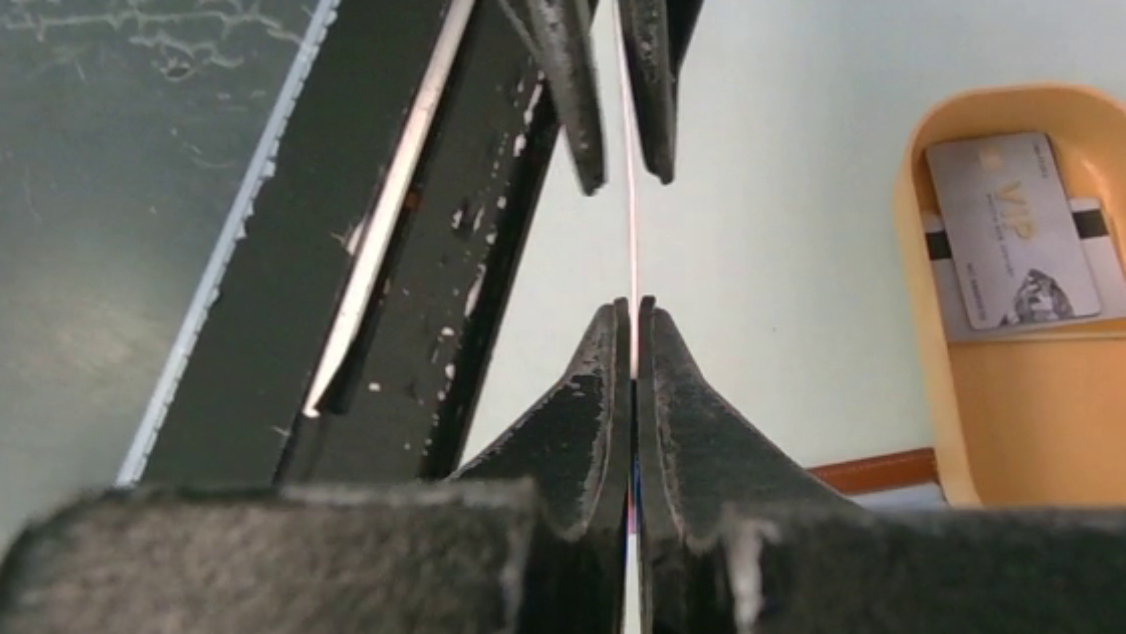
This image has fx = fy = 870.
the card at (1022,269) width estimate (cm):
5.3
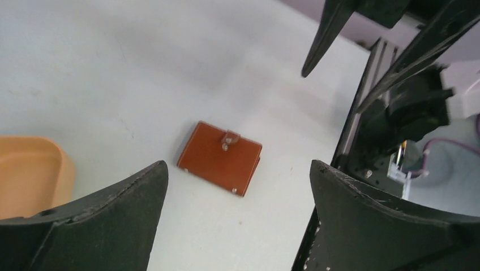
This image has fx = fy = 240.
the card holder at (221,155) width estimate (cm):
10.4
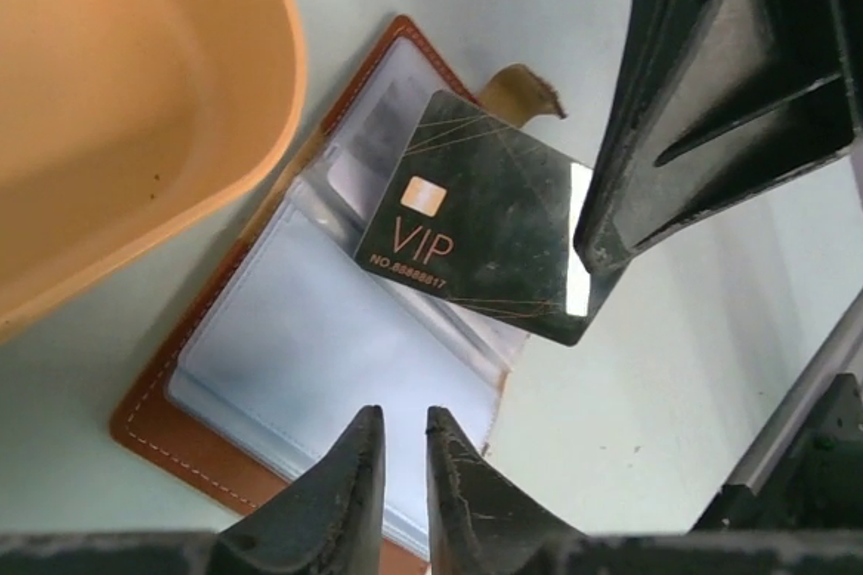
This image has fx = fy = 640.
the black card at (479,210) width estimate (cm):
5.3
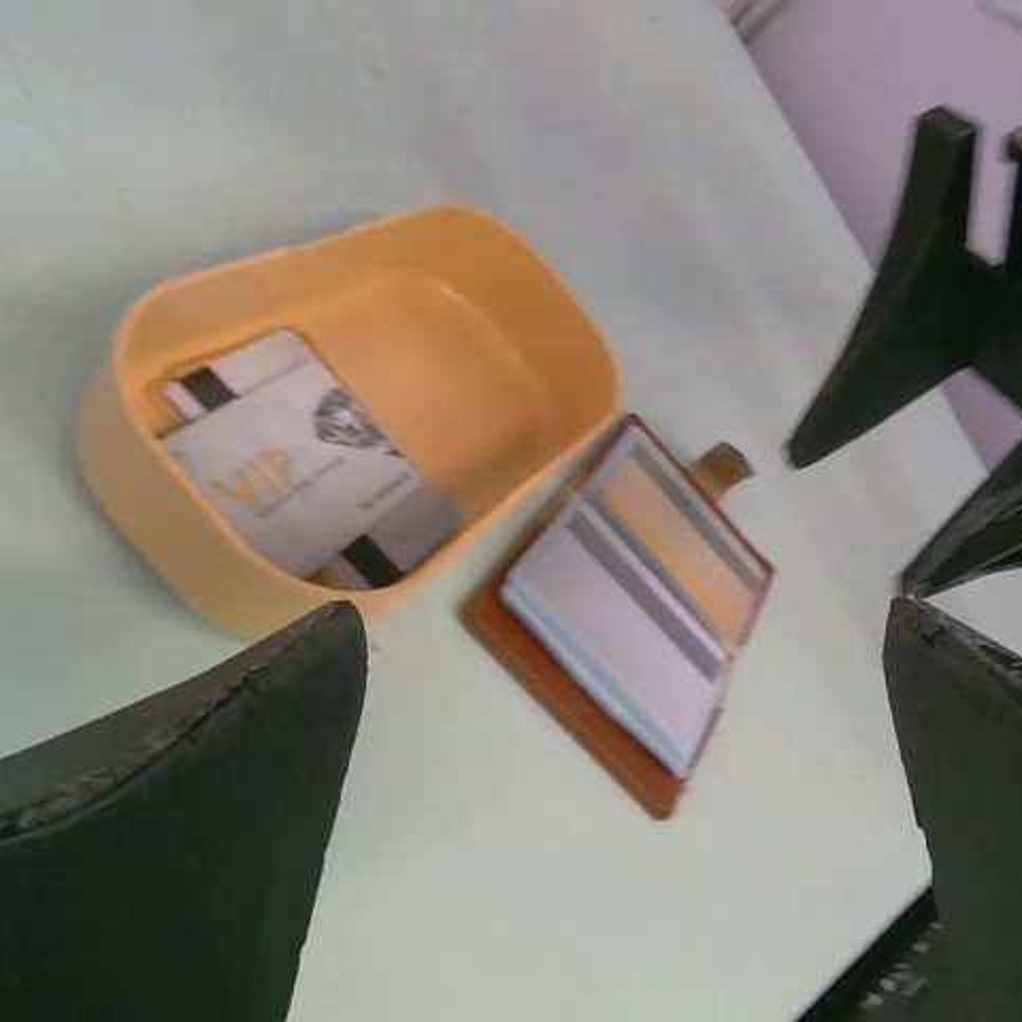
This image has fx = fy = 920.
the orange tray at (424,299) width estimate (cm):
11.1
